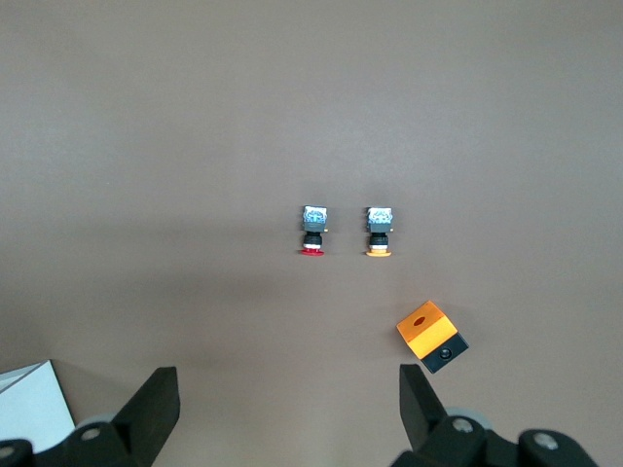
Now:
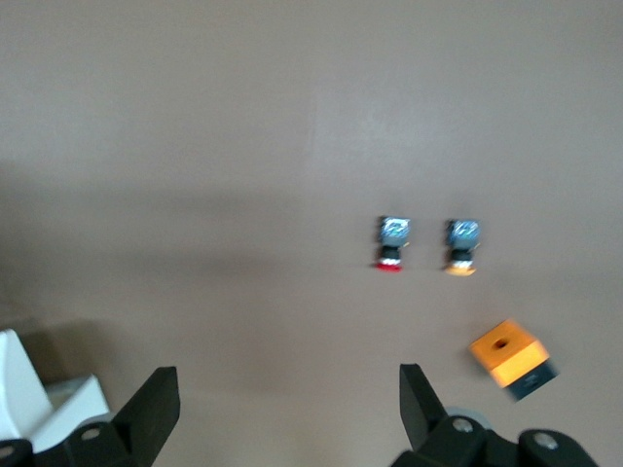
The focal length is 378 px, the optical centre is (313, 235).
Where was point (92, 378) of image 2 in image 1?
[46, 364]
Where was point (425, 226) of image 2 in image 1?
[345, 213]
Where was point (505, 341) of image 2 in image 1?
[423, 319]
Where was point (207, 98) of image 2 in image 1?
[143, 106]
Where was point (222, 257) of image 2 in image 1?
[162, 247]
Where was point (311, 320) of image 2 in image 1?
[246, 304]
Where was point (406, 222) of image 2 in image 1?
[324, 210]
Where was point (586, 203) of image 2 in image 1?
[491, 189]
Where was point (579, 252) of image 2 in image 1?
[490, 234]
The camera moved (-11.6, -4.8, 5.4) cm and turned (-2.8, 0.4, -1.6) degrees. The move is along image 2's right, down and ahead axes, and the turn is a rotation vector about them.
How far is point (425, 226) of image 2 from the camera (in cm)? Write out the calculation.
Match in image 1: (345, 213)
Lens distortion: small
Without the rotation = (345, 213) rotated by (2.8, -0.4, 1.6) degrees = (343, 195)
Shift in x = 343 - 425 = -82 px
Pixels from centre = 343 - 313 = 30 px
Depth = (focal length · move right - pixels from centre · move ahead) / shift = (378 · (-11.6) - 30 · 5.4) / (-82) = (-4384.8 - 162) / (-82) = -4546.8 / (-82) = 55.4 cm
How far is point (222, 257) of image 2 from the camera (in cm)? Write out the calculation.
Match in image 1: (162, 247)
Lens distortion: small
Without the rotation = (162, 247) rotated by (2.8, -0.4, 1.6) degrees = (159, 224)
Shift in x = 159 - 222 = -63 px
Pixels from centre = 159 - 313 = -154 px
Depth = (focal length · move right - pixels from centre · move ahead) / shift = (378 · (-11.6) - (-154) · 5.4) / (-63) = (-4384.8 - (-831.6)) / (-63) = -3553.2 / (-63) = 56.4 cm
